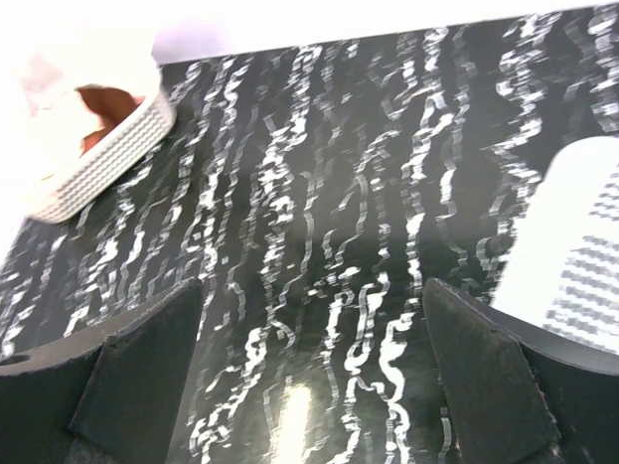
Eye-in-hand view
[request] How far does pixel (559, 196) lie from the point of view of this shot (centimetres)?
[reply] about 35.5cm
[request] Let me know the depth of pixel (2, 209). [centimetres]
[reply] about 73.2cm
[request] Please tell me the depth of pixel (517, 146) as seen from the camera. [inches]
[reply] about 19.2in
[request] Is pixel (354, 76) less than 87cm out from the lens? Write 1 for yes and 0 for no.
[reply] 1
